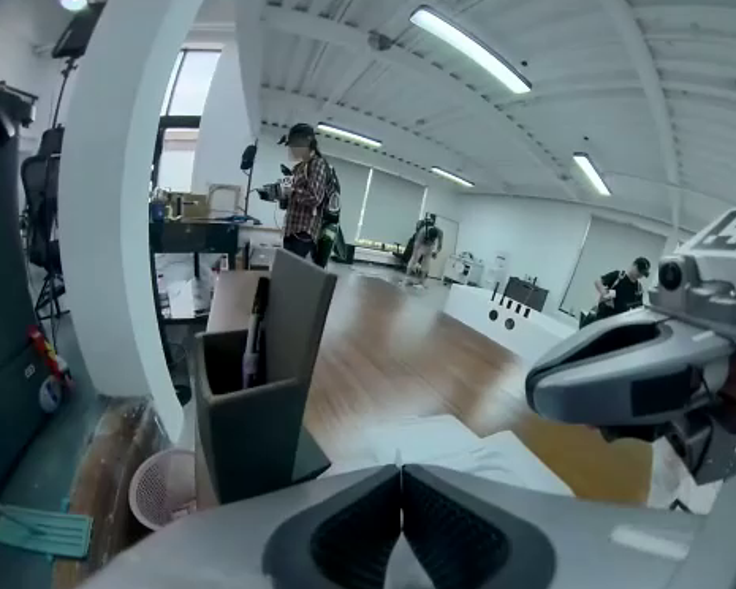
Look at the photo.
Which is nearer to us in this shot, the spot at pixel x=306, y=315 or the spot at pixel x=279, y=342?
The spot at pixel x=306, y=315.
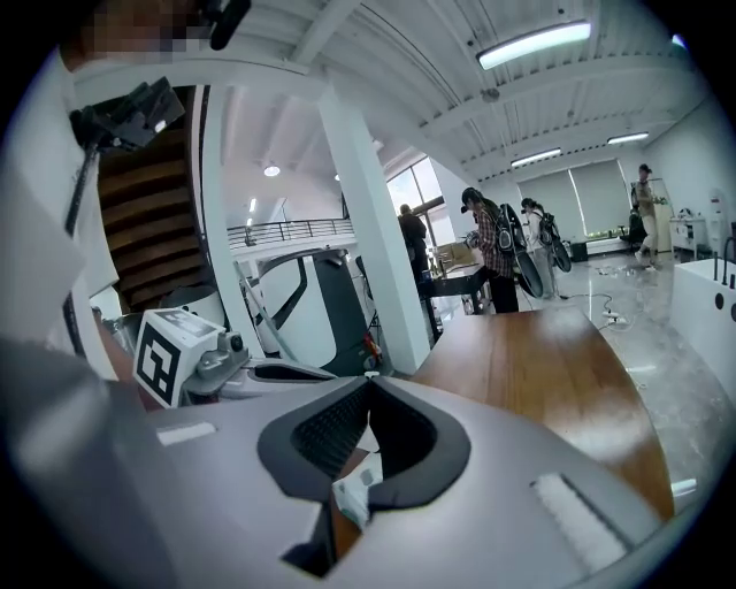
Which is nearer to us in this shot, the spot at pixel x=346, y=265 or the spot at pixel x=335, y=374?
The spot at pixel x=335, y=374.
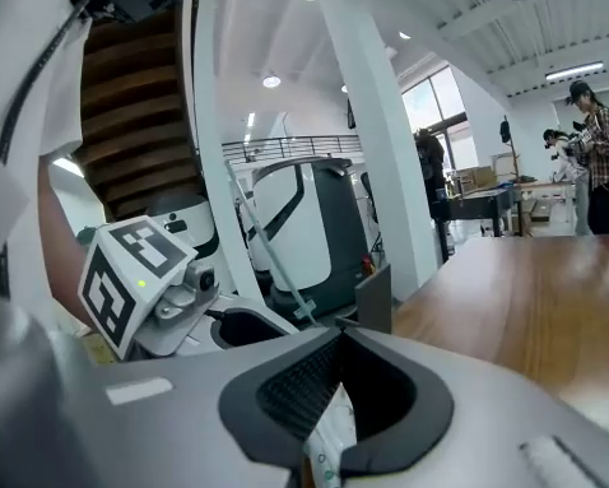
Which is nearer to us in this shot, the spot at pixel x=336, y=80 or the spot at pixel x=319, y=162?
The spot at pixel x=319, y=162.
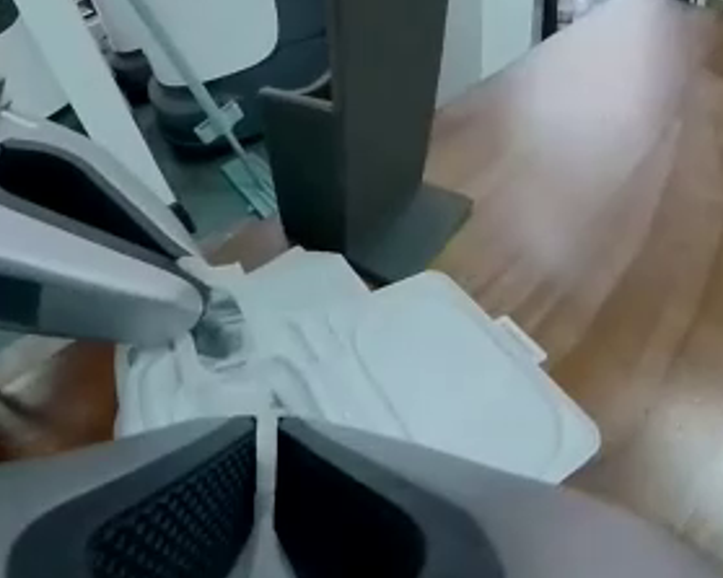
Which is nearer to us in this shot, the spot at pixel x=81, y=351 or the spot at pixel x=589, y=29?
The spot at pixel x=81, y=351.
